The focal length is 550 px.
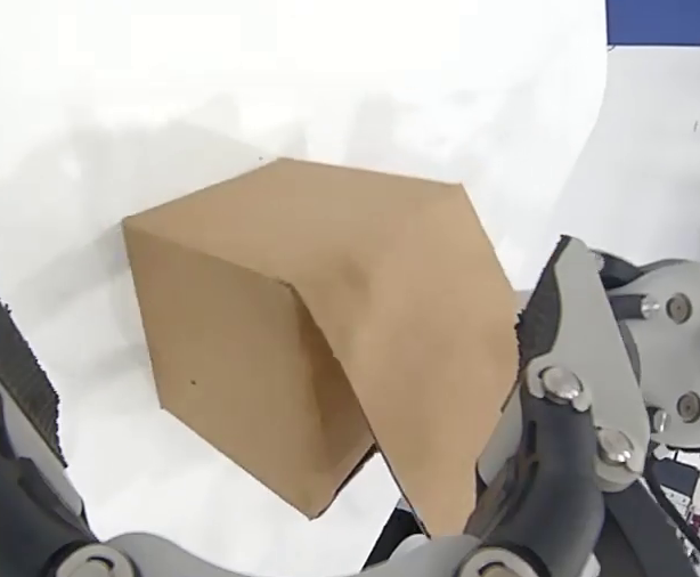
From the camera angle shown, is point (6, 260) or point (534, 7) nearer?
point (6, 260)

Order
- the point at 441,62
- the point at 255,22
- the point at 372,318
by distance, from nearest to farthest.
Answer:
the point at 372,318, the point at 255,22, the point at 441,62

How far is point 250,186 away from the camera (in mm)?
192

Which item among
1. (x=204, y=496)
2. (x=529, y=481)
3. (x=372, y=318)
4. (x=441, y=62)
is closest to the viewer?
(x=529, y=481)

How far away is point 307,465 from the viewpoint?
0.158 metres

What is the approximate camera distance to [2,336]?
0.084 m

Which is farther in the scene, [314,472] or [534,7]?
[534,7]

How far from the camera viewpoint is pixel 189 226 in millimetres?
163

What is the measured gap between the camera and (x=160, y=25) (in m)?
0.162

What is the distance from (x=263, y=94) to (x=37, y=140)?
9.0cm

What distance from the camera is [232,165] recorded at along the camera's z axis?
8.01 inches

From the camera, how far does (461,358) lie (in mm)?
165

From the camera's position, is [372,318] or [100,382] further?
[100,382]

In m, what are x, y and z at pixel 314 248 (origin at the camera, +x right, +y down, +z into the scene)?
(-0.010, -0.011, 0.148)

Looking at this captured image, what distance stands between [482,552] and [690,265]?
0.674 ft

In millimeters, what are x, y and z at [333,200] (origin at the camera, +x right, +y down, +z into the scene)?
(-5, -29, 176)

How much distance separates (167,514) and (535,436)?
194 millimetres

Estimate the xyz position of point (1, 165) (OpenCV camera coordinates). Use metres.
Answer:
(-0.095, -0.033, 0.137)

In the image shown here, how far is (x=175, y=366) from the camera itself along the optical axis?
186 mm

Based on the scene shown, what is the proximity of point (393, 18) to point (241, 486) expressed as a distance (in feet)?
0.776

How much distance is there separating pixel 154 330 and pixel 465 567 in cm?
14.6

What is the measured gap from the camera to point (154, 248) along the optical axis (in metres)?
0.163
